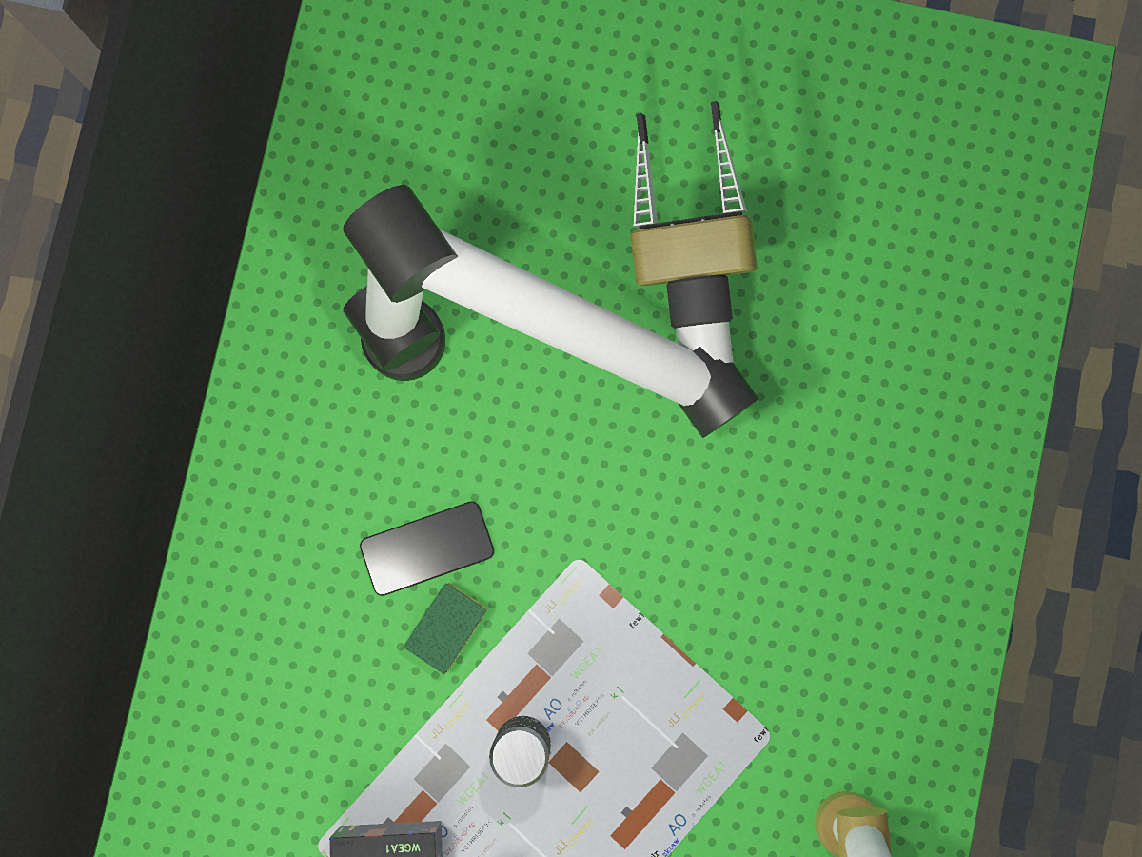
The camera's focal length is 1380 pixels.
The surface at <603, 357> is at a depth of 1.42 meters.
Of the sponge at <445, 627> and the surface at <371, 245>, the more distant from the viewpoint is the sponge at <445, 627>.
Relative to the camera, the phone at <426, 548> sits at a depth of 1.66 meters.
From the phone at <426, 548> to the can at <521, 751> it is 0.28 meters.
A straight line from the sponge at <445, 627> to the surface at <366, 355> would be 0.34 meters long.
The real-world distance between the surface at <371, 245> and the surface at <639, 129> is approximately 0.38 meters.
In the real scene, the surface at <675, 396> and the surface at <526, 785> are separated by 0.46 meters, point to point.
